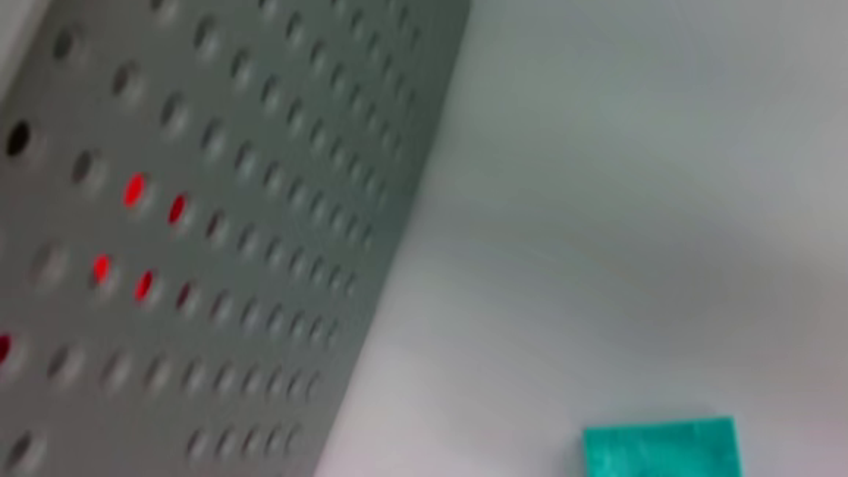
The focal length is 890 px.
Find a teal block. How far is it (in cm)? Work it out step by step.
Pixel: (693, 448)
Edge pixels: (584, 447), (737, 447)
Size in the image = 737 - 584 = 153 px
Real size: about 3.1 cm
Depth = focal length * real size / size in the image = 890 * 3.1 / 153 = 18.0 cm
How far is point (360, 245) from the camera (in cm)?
18.2
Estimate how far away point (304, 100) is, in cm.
14.1
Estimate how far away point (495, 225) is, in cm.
21.6
